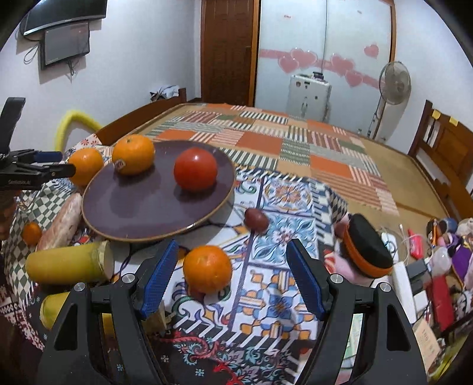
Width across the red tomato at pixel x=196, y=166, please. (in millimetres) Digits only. 46
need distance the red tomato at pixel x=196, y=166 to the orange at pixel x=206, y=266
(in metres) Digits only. 0.101
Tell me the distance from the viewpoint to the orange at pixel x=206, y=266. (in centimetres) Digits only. 11.7
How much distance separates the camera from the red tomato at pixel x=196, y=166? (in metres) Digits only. 0.179
